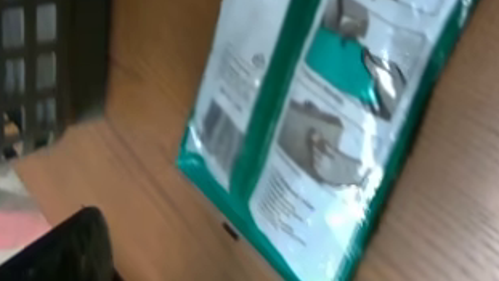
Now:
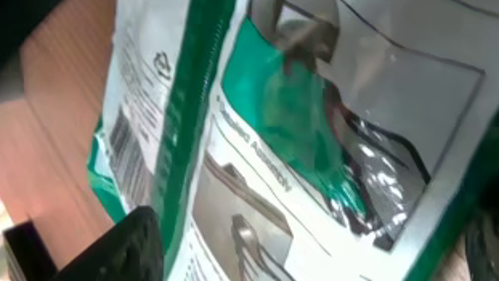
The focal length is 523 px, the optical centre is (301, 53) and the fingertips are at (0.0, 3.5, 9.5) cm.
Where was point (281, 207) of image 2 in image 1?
[338, 114]
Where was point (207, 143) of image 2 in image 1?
[292, 95]
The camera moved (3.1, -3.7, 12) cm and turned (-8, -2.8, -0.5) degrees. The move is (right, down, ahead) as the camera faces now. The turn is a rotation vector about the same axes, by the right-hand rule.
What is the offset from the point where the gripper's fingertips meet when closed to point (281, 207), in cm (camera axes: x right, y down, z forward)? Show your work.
In image 1: (338, 114)
Lens distortion: small
With the camera's turn undone = (338, 114) rotated by (8, 2.8, 0.5) degrees = (363, 41)
Shift in y = 41 - 207 = -166 px
Pixels from centre = 41 - 53 = -12 px
Depth = (focal length × move down - pixels from centre × move ahead) / shift = (523 × (-3.7) - (-12) × 12) / (-166) = (-1935.1 - (-144)) / (-166) = -1791.1 / (-166) = 10.8 cm
Right of the camera = (x - centre x) × depth / focal length = (281 - 301) × 10.8 / 523 = -0.4 cm
Down from the camera = (y - centre y) × depth / focal length = (207 - 53) × 10.8 / 523 = 3.2 cm
Offset = (right, down, depth) - fingertips = (-0.4, 3.2, 10.8) - (0.0, 3.5, 9.5) = (-0.4, -0.3, 1.3) cm
Is that point where the fingertips would close? maybe
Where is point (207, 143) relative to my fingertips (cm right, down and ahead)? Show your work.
In image 1: (292, 95)
Lens distortion: small
With the camera's turn undone = (292, 95) rotated by (8, 2.8, 0.5) degrees = (318, 22)
Shift in y = 22 - 143 = -121 px
Pixels from centre = 22 - 53 = -31 px
Depth = (focal length × move down - pixels from centre × move ahead) / shift = (523 × (-3.7) - (-31) × 12) / (-121) = (-1935.1 - (-372)) / (-121) = -1563.1 / (-121) = 12.9 cm
Right of the camera = (x - centre x) × depth / focal length = (207 - 301) × 12.9 / 523 = -2.3 cm
Down from the camera = (y - centre y) × depth / focal length = (143 - 53) × 12.9 / 523 = 2.2 cm
Offset = (right, down, depth) - fingertips = (-2.3, 2.2, 12.9) - (0.0, 3.5, 9.5) = (-2.3, -1.3, 3.4) cm
Is that point where the fingertips would close? no
